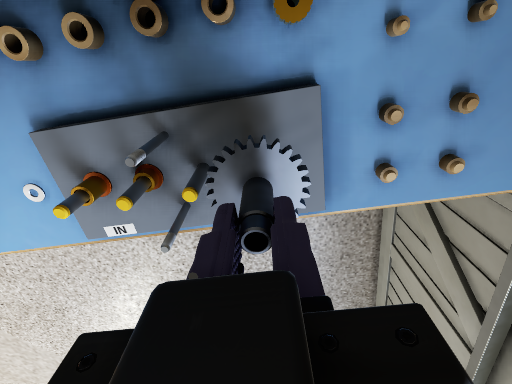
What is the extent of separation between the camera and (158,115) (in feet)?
0.739

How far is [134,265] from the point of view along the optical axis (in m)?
1.431

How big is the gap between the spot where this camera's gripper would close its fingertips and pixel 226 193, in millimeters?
42

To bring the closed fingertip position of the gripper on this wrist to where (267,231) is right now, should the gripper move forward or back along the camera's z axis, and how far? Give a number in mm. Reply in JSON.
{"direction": "back", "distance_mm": 25}

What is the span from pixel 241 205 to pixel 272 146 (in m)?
0.048

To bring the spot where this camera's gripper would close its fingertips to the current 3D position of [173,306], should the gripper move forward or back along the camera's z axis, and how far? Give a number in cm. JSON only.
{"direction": "back", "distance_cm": 10.8}

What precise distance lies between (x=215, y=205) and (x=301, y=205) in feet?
0.212

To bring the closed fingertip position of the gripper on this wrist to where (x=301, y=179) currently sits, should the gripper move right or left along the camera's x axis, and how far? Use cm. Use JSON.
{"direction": "right", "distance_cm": 3.2}

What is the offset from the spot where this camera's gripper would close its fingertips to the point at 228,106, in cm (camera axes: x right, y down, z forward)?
(-2.4, -9.0, 6.3)

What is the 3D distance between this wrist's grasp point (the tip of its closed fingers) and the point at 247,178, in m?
0.038

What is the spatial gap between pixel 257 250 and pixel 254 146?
73mm

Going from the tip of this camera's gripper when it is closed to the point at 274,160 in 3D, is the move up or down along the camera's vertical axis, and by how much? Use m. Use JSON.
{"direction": "up", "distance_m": 0.038}

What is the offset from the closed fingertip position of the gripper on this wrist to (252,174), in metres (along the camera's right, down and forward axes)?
(-0.003, -0.029, 0.025)

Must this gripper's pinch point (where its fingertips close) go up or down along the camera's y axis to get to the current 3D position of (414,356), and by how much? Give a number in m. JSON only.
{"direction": "down", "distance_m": 0.019}

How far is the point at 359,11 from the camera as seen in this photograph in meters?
0.202

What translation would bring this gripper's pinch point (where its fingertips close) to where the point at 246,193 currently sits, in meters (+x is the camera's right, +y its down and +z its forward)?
(-0.007, -0.016, 0.008)

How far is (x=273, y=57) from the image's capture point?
21.7 cm

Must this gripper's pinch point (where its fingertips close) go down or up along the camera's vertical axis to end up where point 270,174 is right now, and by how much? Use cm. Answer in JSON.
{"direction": "up", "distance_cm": 2.9}

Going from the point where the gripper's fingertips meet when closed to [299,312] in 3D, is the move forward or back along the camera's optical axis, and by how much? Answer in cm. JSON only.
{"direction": "back", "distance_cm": 11.2}

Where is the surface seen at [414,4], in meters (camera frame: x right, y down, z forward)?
(0.123, -0.145, 0.199)
